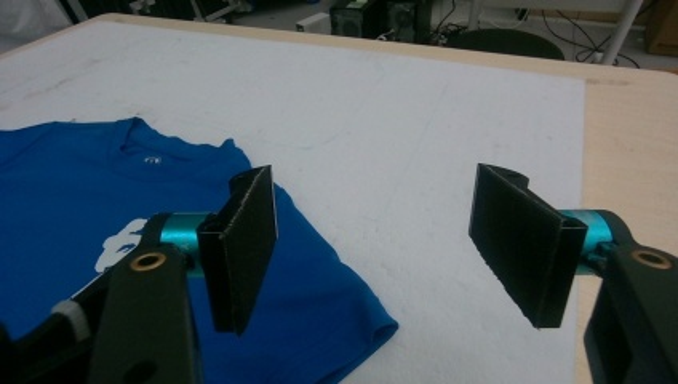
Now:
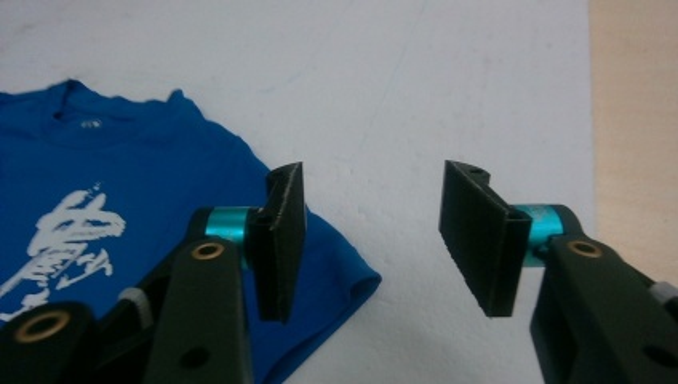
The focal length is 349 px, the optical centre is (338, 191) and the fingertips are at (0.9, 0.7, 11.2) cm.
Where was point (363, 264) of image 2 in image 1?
[384, 312]
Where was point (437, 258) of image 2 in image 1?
[445, 314]
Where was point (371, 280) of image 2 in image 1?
[390, 327]
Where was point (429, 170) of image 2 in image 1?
[442, 236]
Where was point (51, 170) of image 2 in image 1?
[116, 197]
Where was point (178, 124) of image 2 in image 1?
[229, 169]
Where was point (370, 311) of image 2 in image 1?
[387, 353]
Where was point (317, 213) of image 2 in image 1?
[346, 263]
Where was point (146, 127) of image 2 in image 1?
[199, 168]
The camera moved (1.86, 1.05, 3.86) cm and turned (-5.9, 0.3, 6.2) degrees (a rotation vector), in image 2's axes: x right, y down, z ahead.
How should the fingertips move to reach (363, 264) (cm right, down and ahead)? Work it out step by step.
In image 1: (384, 312)
Lens distortion: small
Without the rotation = (384, 312) rotated by (5.9, -0.3, -6.2) degrees = (391, 268)
Parallax in x = 391 - 363 = 28 px
Pixels from centre = 391 - 338 = 53 px
Depth = (focal length * move right - pixels from centre * move ahead) / parallax = (349 * 1.86 - 53 * 3.86) / 28 = (649.14 - 204.58) / 28 = 444.56 / 28 = 15.9 cm
Right of the camera = (x - centre x) * depth / focal length = (363 - 338) * 15.9 / 349 = 1.1 cm
Down from the camera = (y - centre y) * depth / focal length = (264 - 191) * 15.9 / 349 = 3.3 cm
Offset = (right, down, depth) - fingertips = (1.1, 3.3, 15.9) - (0.9, 0.7, 11.2) = (0.2, 2.6, 4.7) cm
Between the fingers? no
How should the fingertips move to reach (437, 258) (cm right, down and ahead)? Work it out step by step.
In image 1: (445, 314)
Lens distortion: small
Without the rotation = (445, 314) rotated by (5.9, -0.3, -6.2) degrees = (450, 263)
Parallax in x = 450 - 437 = 13 px
Pixels from centre = 450 - 338 = 112 px
Depth = (focal length * move right - pixels from centre * move ahead) / parallax = (349 * 1.86 - 112 * 3.86) / 13 = (649.14 - 432.32) / 13 = 216.82 / 13 = 16.7 cm
Right of the camera = (x - centre x) * depth / focal length = (437 - 338) * 16.7 / 349 = 4.7 cm
Down from the camera = (y - centre y) * depth / focal length = (258 - 191) * 16.7 / 349 = 3.2 cm
Offset = (right, down, depth) - fingertips = (4.7, 3.2, 16.7) - (0.9, 0.7, 11.2) = (3.8, 2.5, 5.5) cm
Between the fingers? no
